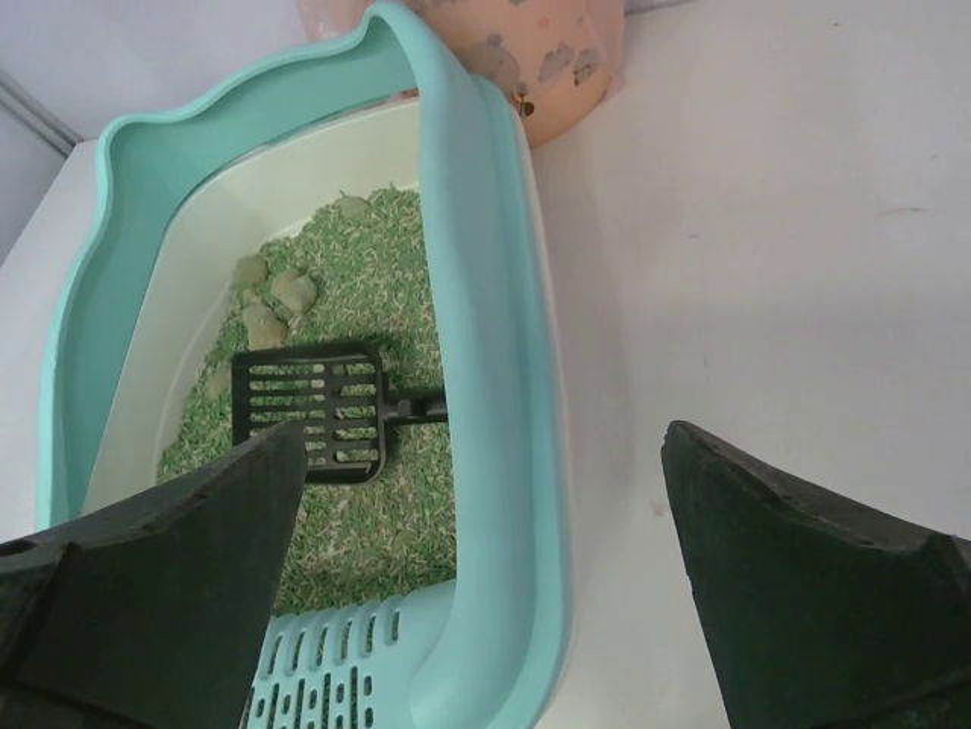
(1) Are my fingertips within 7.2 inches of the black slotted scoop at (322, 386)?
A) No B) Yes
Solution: A) No
